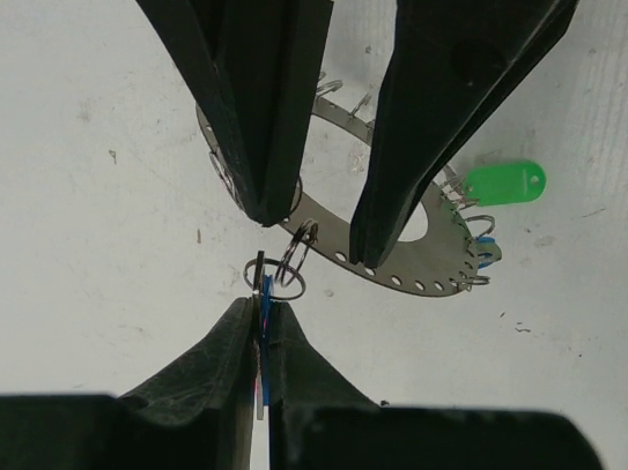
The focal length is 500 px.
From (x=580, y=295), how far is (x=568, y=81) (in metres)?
0.126

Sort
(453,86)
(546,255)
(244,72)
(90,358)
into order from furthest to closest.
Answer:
(90,358)
(546,255)
(244,72)
(453,86)

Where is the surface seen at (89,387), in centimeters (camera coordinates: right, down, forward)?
(-23.5, 16.0, 50.1)

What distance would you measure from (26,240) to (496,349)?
41.4cm

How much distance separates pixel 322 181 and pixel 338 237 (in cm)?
18.2

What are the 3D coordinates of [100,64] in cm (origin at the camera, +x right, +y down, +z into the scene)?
(-15.6, -12.4, 35.7)

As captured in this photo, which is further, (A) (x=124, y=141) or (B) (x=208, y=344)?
(A) (x=124, y=141)

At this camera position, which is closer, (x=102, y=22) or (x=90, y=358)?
(x=102, y=22)

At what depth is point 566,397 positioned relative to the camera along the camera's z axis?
337 mm

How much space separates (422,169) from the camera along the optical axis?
0.332 ft

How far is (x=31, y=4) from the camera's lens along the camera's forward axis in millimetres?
357

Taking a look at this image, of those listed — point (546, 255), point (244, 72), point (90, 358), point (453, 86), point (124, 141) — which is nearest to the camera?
point (453, 86)

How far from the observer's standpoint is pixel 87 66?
1.185 ft

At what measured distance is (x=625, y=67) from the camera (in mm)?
262

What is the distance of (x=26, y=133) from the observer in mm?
404

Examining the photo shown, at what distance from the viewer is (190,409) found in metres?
0.069

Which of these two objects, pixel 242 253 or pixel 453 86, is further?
pixel 242 253

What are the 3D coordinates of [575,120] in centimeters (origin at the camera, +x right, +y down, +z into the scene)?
(13.9, -6.1, 27.7)

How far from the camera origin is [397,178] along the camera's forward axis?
10.6cm

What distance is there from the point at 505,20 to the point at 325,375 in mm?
61

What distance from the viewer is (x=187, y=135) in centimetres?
35.6

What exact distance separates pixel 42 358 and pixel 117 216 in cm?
22.1

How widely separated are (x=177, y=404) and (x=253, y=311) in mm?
59
